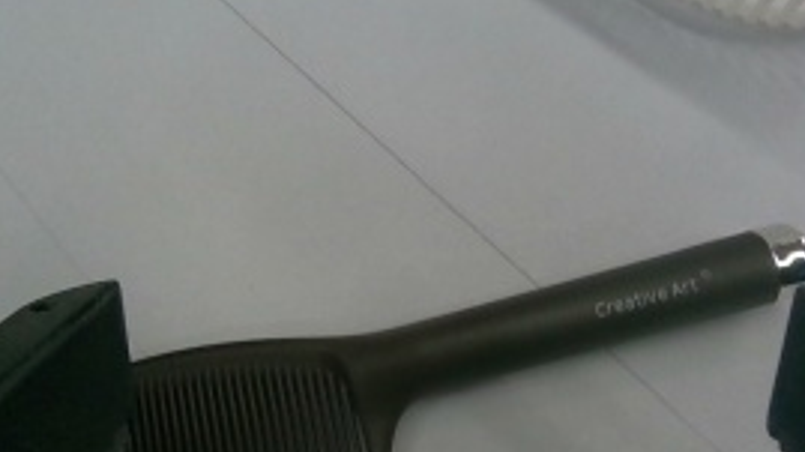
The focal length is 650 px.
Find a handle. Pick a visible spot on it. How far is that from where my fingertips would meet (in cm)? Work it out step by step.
Where the fingertips would meet: pixel (439, 309), depth ~ 11.2 cm
Handle: pixel (725, 276), depth ~ 15.5 cm
Forward = object depth - fingertip depth = 15.5 - 11.2 = 4.3 cm
Right of the fingertips ~ 7.2 cm
Down from the fingertips ~ -0.5 cm
Distance = sqrt(forward**2 + right**2 + down**2) = sqrt(4.3**2 + 7.2**2 + (-0.5)**2) = 8.4 cm
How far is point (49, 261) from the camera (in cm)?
19.5
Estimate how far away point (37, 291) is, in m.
0.19
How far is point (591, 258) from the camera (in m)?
0.18
